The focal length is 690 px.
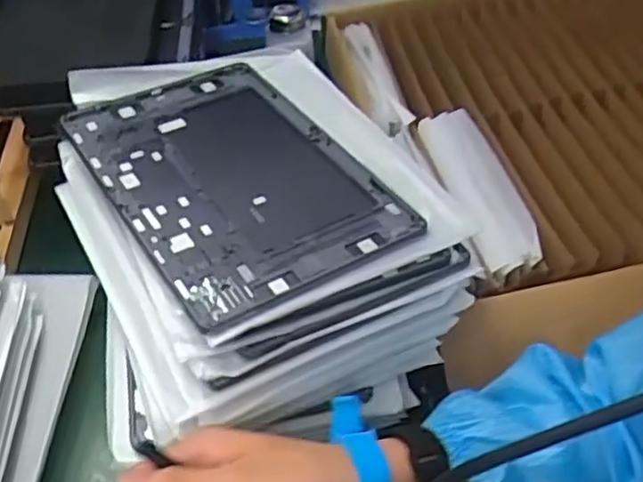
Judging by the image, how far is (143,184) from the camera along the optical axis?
1.614 ft

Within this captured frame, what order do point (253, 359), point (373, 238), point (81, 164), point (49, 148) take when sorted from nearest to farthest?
point (253, 359), point (373, 238), point (81, 164), point (49, 148)

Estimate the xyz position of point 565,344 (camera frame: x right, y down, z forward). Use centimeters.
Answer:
(18.8, 8.0, 53.1)

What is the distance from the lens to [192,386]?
390 millimetres

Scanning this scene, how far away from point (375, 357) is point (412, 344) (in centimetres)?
3.0

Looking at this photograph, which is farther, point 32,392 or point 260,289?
point 32,392

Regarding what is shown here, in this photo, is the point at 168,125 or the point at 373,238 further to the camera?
the point at 168,125

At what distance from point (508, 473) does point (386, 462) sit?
0.245ft

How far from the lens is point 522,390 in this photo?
463 millimetres

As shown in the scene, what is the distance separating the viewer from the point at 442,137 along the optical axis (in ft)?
2.165

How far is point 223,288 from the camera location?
421mm

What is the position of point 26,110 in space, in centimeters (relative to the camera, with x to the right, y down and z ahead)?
(-25.3, -11.2, 59.0)

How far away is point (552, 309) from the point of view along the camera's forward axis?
1.718ft

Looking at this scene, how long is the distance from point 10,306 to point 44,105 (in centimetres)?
17.5

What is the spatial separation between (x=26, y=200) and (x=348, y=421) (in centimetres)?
40.5

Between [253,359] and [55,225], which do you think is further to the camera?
[55,225]

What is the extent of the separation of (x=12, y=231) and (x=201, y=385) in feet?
1.198

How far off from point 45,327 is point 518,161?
0.494 m

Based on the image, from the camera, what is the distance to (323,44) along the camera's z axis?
854 millimetres

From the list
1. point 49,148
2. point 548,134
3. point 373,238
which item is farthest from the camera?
point 548,134

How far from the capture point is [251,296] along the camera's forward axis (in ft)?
1.363

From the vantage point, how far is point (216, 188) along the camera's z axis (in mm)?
488

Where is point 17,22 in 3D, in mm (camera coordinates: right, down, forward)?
(-327, -235, 742)
